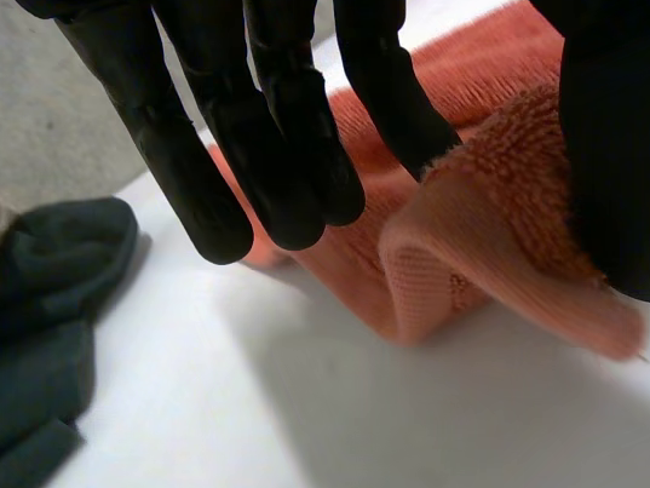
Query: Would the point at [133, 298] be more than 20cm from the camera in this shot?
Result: Yep.
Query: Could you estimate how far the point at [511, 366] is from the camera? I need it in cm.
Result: Around 11.9cm.
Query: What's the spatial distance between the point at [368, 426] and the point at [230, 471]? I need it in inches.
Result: Around 1.8in.
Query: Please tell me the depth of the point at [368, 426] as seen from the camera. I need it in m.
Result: Around 0.127m.
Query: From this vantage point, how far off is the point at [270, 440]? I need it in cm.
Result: Around 14.0cm.
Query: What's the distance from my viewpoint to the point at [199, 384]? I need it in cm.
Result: Around 17.9cm.
